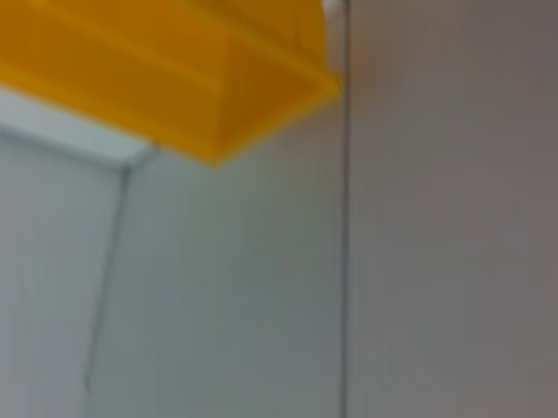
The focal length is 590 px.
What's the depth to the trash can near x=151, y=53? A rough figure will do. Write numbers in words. four hundred thirty-four millimetres
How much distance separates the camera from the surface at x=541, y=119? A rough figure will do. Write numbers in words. two hundred ninety-one millimetres
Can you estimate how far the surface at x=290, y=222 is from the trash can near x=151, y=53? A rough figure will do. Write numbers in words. one hundred sixty millimetres
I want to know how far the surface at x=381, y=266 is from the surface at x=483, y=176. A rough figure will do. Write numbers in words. seventy-nine millimetres
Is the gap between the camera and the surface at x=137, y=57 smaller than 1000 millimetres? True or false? true
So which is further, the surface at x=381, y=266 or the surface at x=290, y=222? the surface at x=290, y=222
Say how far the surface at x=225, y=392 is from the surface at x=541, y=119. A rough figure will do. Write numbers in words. two hundred eighty-six millimetres
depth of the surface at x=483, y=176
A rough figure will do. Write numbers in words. three hundred eight millimetres
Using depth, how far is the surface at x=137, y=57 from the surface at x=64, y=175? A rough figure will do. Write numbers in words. three hundred forty-four millimetres
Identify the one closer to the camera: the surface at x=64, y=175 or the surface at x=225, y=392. the surface at x=225, y=392
